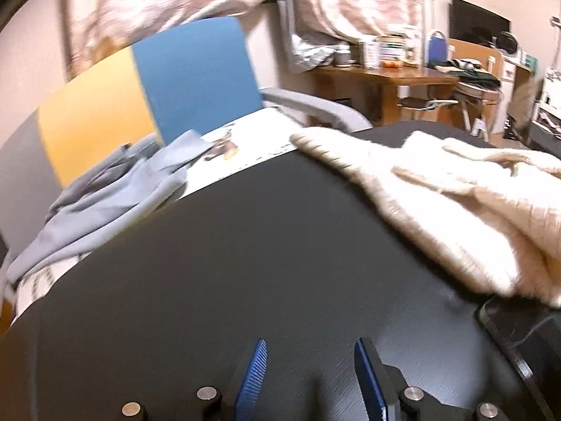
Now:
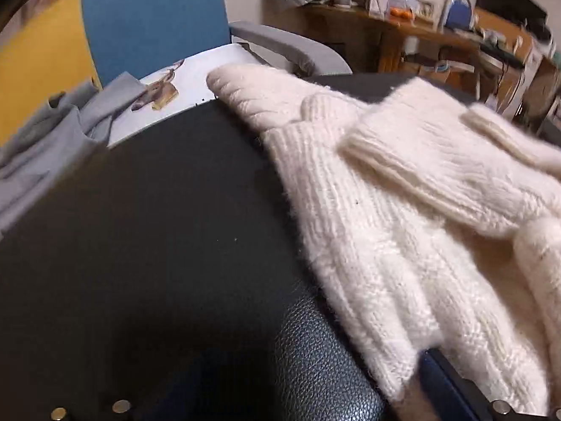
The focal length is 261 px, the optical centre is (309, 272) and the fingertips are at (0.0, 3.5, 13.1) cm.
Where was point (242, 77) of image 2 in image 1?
[320, 138]
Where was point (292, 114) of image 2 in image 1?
[362, 158]
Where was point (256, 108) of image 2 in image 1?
[340, 157]
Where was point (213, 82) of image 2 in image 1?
[296, 140]
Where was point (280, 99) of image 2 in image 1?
[351, 151]
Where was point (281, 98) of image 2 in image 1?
[351, 151]
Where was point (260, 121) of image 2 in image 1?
[345, 164]
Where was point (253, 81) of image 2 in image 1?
[328, 140]
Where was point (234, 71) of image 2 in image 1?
[312, 133]
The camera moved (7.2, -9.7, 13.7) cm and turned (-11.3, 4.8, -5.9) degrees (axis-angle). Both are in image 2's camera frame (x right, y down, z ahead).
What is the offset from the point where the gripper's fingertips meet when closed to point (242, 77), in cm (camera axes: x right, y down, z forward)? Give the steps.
Same point in image 1: (320, 138)
Lens distortion: too large to triangulate
Depth by eye ≈ 17.2 cm
Right of the camera ≈ -5.8 cm
Down from the camera ≈ -16.7 cm
From the fingertips = (right, down, depth) - fingertips = (-5.8, -16.7, 17.2) - (0.0, 3.5, 13.1) = (-5.8, -20.2, 4.1) cm
Between the fingers? no
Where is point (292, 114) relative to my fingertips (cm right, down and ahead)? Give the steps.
Same point in image 1: (362, 158)
Lens distortion: too large to triangulate
Depth by eye ≈ 14.2 cm
Right of the camera ≈ -1.1 cm
Down from the camera ≈ -9.9 cm
From the fingertips = (right, down, depth) - fingertips = (-1.1, -9.9, 14.2) - (0.0, 3.5, 13.1) = (-1.1, -13.4, 1.1) cm
Between the fingers? no
